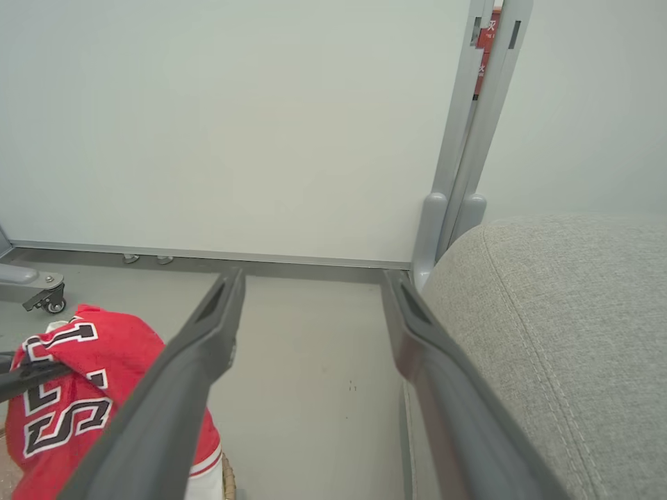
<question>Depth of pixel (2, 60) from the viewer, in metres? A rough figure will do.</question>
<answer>I'd estimate 0.50m.</answer>
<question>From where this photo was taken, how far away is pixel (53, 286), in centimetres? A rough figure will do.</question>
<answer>Maybe 62cm.</answer>
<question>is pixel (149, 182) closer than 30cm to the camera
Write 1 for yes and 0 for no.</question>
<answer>0</answer>
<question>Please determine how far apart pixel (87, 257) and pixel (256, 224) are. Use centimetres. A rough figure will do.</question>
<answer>Approximately 49cm.</answer>
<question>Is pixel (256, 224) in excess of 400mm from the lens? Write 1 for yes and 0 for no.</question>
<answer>1</answer>
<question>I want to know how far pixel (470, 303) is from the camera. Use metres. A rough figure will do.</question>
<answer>Its depth is about 0.30m.</answer>
